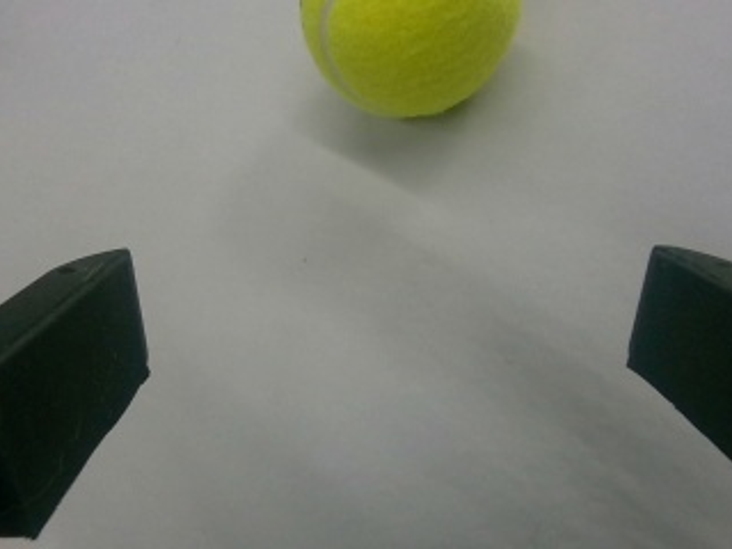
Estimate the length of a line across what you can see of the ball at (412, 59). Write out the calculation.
Physical size ≈ 5.4 cm
Endpoints: (314, 59), (499, 59)
Size in the image = 499 - 314 = 185 px
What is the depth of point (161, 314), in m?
0.174
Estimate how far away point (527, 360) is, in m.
0.134
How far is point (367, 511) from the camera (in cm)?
13.1
